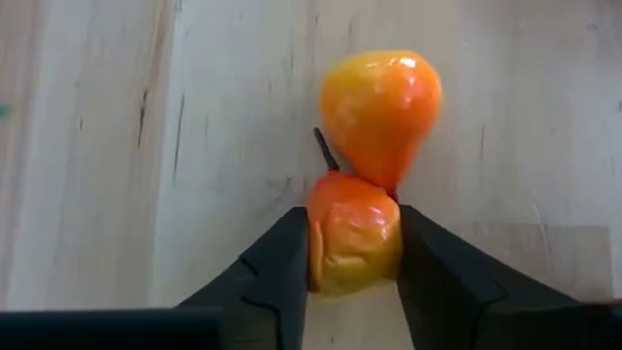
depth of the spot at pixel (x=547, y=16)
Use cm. 12.0
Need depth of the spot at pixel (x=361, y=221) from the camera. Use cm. 9.2
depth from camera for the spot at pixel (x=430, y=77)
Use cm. 9.6
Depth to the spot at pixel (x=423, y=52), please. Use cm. 12.1
